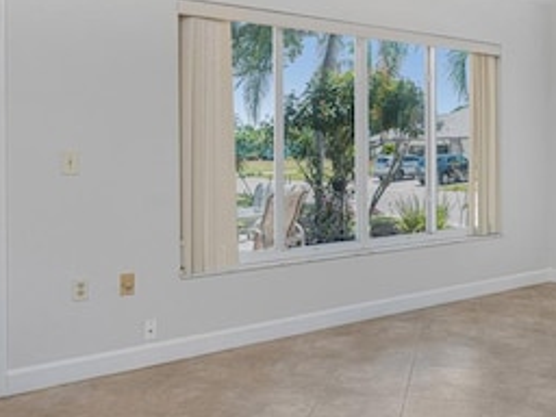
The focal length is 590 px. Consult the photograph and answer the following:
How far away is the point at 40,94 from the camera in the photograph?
10.6 feet

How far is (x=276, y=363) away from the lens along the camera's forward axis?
3.56 metres

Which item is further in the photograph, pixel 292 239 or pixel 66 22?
pixel 292 239

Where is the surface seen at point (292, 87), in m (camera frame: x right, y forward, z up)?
(0.11, 4.05, 0.85)

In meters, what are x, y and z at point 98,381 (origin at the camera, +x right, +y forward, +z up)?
(-0.92, 3.46, -0.90)

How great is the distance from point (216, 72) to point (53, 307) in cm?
158

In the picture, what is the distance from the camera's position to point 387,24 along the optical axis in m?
4.24

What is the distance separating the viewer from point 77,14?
3.26 meters

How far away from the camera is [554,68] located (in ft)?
16.4

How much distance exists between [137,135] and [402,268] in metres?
2.19

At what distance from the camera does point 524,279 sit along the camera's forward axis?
16.7ft

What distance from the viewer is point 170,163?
141 inches

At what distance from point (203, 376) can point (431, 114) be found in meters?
2.65

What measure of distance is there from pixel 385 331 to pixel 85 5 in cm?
274

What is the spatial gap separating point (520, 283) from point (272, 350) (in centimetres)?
252

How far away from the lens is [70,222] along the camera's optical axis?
3368 mm

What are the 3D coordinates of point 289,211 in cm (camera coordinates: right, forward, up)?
(11, 416, -1)

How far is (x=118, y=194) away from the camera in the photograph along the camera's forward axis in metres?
3.47

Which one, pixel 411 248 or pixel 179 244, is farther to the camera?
pixel 411 248

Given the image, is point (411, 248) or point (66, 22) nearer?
point (66, 22)

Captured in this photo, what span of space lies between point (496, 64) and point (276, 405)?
3.40 m
